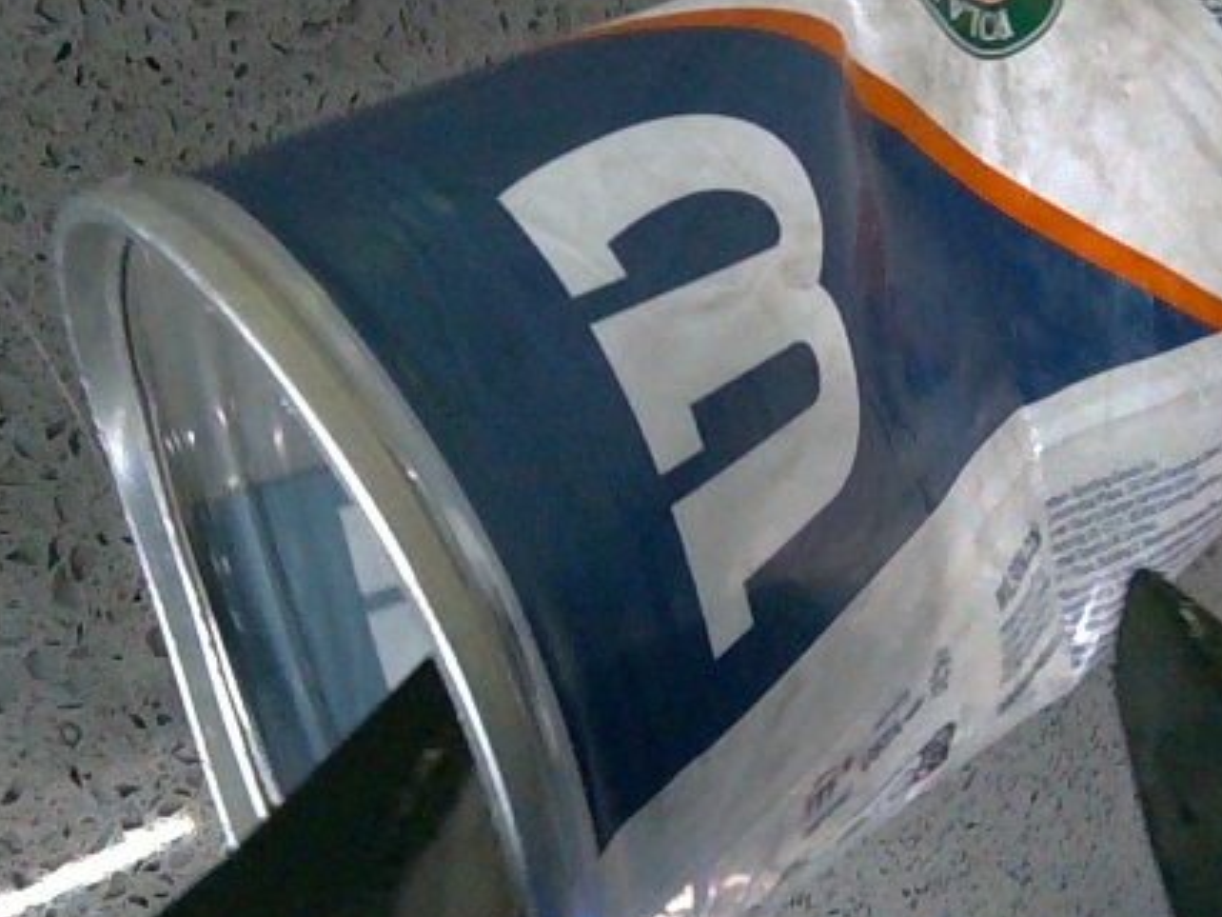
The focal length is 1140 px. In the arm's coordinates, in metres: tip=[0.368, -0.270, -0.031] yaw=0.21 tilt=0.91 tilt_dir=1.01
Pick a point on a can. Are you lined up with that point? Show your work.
Can: pixel (729, 375)
Going straight down, the gripper lands at: (817, 617)
Offset right in the picture ≈ -0.019 m
Offset up in the picture ≈ 0.019 m
Picture right, in the arm's axes = (cos(yaw), sin(yaw)) = (cos(0.21), sin(0.21)) = (0.978, 0.208)
Picture up, in the arm's axes = (-sin(yaw), cos(yaw)) = (-0.208, 0.978)
Move = offset right × picture right + offset up × picture up = -0.019 × (0.978, 0.208) + 0.019 × (-0.208, 0.978) = (-0.023, 0.015) m
Goal = tip + move = (0.368, -0.270) + (-0.023, 0.015) = (0.345, -0.255) m
Distance to move = √((-0.023)² + 0.015²) = 0.027 m
Lined up (within 0.02 m)? 0.027 ≥ 0.02, so no
